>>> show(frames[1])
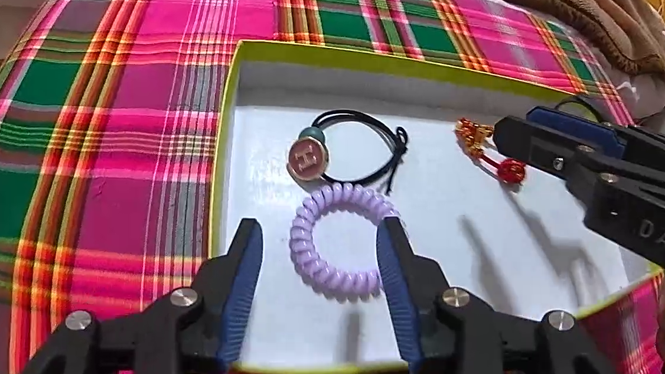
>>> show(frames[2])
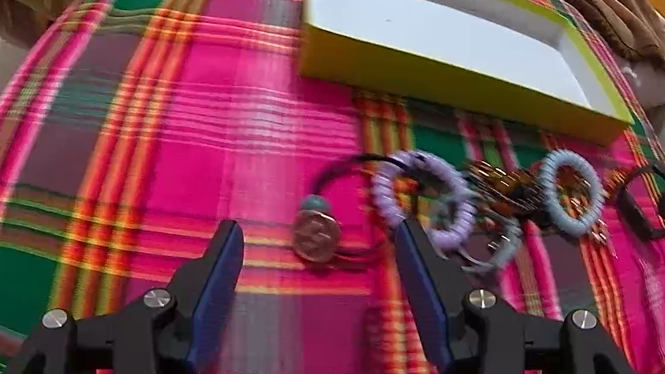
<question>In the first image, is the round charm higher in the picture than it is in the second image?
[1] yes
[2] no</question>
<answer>1</answer>
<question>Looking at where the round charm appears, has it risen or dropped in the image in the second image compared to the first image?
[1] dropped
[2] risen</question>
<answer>1</answer>
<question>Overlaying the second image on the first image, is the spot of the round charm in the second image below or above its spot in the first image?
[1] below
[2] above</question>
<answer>1</answer>
